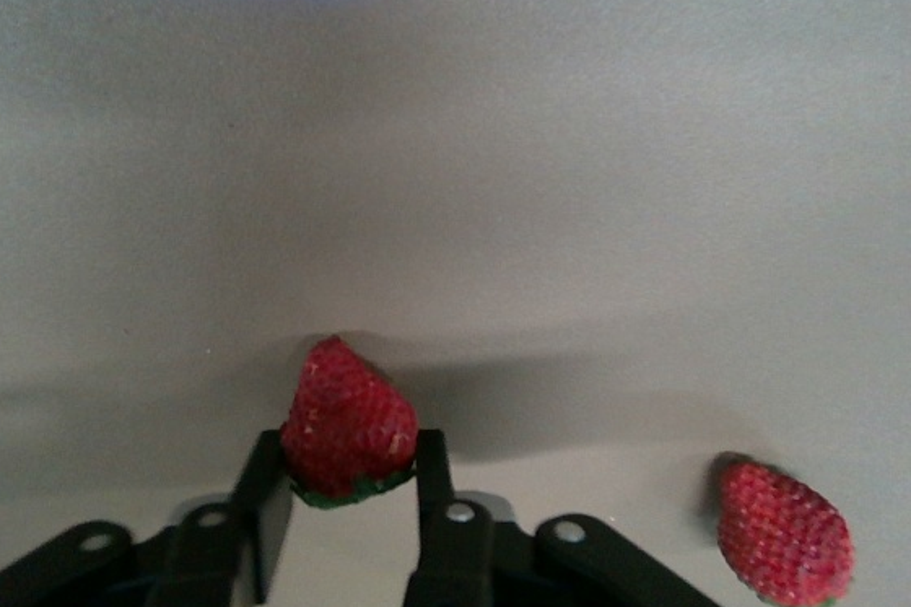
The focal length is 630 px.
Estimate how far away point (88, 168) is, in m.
0.13
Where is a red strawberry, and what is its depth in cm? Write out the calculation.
Location: (786, 545)
Endpoints: (755, 589), (806, 486)
Span in the image = √((806 - 755)² + (589 - 486)²) = 115 px
True span ≈ 3.0 cm
Depth = focal length × true span / span in the image = 630 × 3.0 / 115 = 16.4 cm
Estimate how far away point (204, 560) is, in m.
0.11
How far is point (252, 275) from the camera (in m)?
0.14
